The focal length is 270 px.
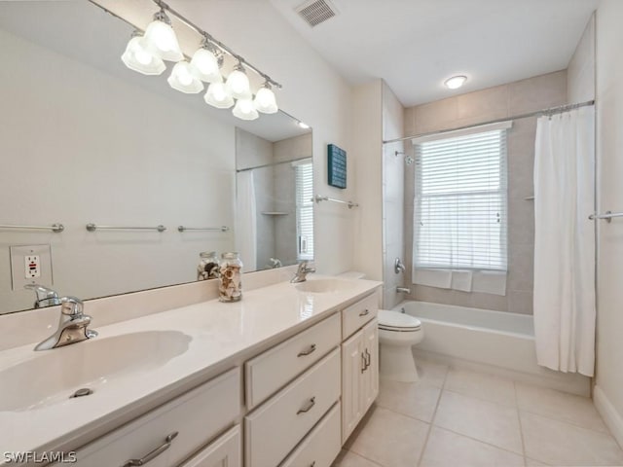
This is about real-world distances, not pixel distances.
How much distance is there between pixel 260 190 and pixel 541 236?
196cm

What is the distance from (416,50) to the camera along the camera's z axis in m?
2.04

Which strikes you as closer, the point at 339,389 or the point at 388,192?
the point at 339,389

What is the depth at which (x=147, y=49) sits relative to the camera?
1.03m

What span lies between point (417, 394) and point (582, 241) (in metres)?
1.48

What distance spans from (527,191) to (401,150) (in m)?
1.23

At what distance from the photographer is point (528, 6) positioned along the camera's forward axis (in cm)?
166

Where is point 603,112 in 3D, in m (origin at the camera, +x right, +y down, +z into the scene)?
(1.76, -0.73, 1.62)

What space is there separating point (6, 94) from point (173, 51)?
557mm

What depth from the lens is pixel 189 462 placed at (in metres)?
0.63

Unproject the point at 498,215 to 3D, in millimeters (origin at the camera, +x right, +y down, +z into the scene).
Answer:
(1795, -173, 2566)

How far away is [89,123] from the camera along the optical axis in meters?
0.92

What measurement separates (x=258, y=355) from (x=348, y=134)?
2.18 metres

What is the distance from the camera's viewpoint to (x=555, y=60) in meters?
2.20

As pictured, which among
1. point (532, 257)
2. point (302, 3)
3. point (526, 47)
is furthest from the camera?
point (532, 257)

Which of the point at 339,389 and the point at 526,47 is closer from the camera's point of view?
the point at 339,389

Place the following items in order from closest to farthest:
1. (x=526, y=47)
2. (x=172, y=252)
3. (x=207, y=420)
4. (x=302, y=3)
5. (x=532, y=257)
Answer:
(x=207, y=420) < (x=172, y=252) < (x=302, y=3) < (x=526, y=47) < (x=532, y=257)

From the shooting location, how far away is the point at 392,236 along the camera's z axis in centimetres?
271

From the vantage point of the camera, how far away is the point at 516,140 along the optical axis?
2.52 meters

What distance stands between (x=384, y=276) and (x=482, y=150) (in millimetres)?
1586

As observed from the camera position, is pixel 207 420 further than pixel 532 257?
No

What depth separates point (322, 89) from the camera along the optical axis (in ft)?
7.02

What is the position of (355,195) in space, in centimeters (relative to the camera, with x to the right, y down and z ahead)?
(42, -37, 254)
